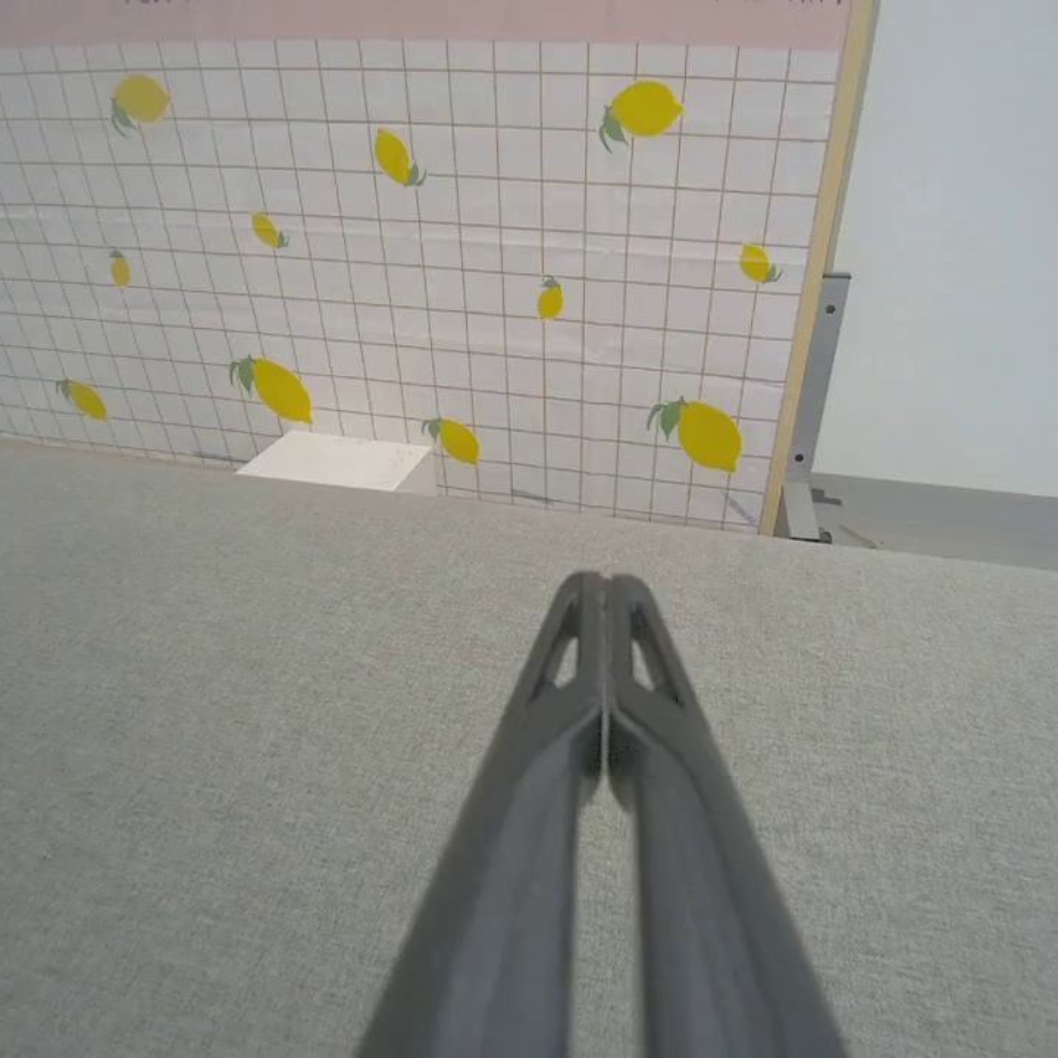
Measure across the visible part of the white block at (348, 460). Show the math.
Real span: about 24.0 cm
Opposite edges: (264, 452), (433, 470)
Span in the image = sqrt((433 - 264)^2 + (470 - 452)^2) = 170 px
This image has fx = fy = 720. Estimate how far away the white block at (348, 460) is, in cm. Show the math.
Distance from the camera = focal length * real span / span in the image = 720 * 24.0 / 170 = 101.6 cm
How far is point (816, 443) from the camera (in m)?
1.070
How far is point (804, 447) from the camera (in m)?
1.055
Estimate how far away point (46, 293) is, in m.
1.009
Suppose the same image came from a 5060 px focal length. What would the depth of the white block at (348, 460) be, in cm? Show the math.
Distance from the camera = focal length * real span / span in the image = 5060 * 24.0 / 170 = 714.4 cm
